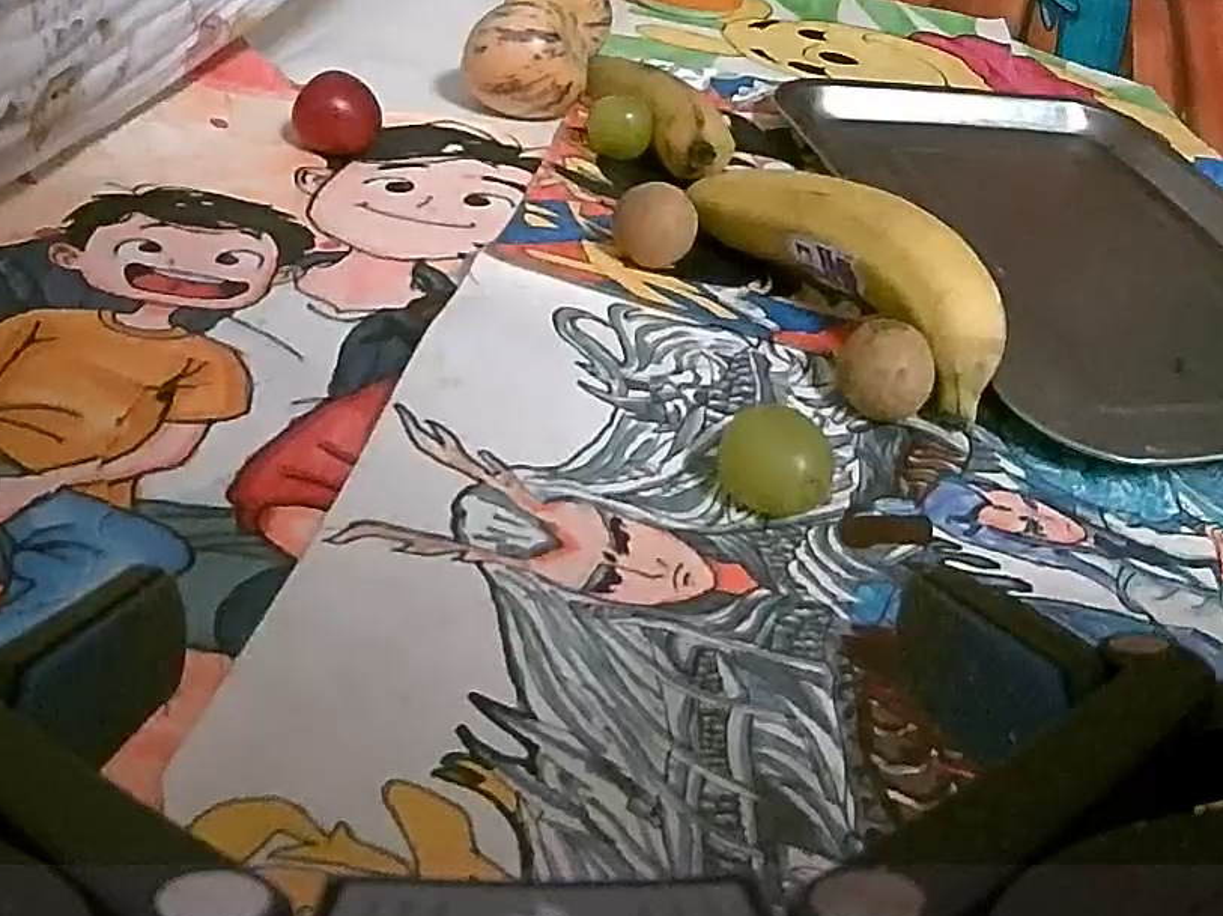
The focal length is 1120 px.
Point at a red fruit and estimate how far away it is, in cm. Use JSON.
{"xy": [333, 116], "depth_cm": 39.3}
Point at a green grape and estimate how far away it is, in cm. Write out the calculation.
Location: (775, 456)
Edges: (716, 461), (832, 461)
Span in pixels = 832 - 716 = 116 px
Physical span ~ 2.6 cm
Distance from the camera = focal length * physical span / span in pixels = 1120 * 2.6 / 116 = 25.1 cm
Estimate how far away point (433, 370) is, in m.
0.268
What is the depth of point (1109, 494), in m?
0.272
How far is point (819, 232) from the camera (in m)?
0.326
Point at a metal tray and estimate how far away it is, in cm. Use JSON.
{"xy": [1169, 333], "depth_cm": 36.0}
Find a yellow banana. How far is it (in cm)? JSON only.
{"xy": [859, 238], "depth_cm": 31.5}
